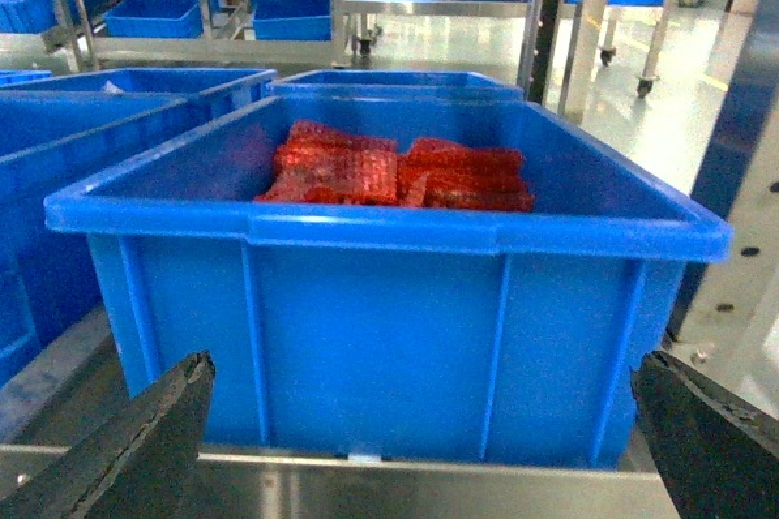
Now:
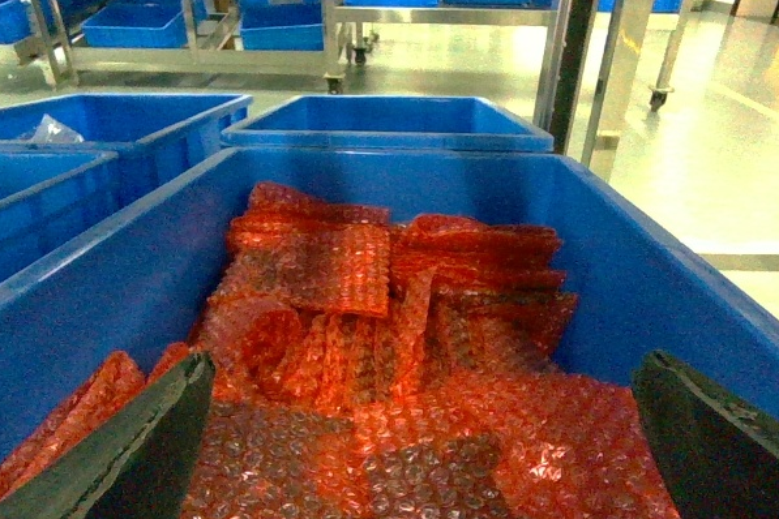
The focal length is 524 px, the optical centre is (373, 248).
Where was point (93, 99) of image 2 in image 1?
[139, 73]
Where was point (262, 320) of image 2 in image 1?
[310, 195]
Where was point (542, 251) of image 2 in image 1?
[510, 165]
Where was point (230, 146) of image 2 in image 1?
[274, 95]
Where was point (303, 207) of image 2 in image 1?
[331, 138]
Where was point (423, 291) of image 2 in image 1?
[421, 185]
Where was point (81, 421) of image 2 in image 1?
hidden
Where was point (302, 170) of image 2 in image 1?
[329, 113]
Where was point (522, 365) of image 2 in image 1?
hidden
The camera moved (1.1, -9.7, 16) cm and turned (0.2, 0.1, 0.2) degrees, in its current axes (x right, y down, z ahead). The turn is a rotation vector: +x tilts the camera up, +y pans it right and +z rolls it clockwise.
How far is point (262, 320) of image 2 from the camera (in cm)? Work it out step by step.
Match in image 1: (310, 195)
Lens distortion: small
Corrected for the turn = (310, 195) rotated by (-0.2, -0.1, -0.2) degrees = (309, 197)
Disparity in y = 197 - 320 = -123 px
Pixels from centre = 197 - 248 = -51 px
Depth = (focal length * move down - pixels from centre * move ahead) / disparity = (524 * (-9.7) - (-51) * 16) / (-123) = (-5082.8 - (-816)) / (-123) = -4266.8 / (-123) = 34.7 cm
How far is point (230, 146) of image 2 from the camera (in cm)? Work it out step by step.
Match in image 1: (274, 95)
Lens distortion: small
Corrected for the turn = (274, 95) rotated by (-0.2, -0.1, -0.2) degrees = (273, 97)
Disparity in y = 97 - 146 = -49 px
Pixels from centre = 97 - 248 = -151 px
Depth = (focal length * move down - pixels from centre * move ahead) / disparity = (524 * (-9.7) - (-151) * 16) / (-49) = (-5082.8 - (-2416)) / (-49) = -2666.8 / (-49) = 54.4 cm
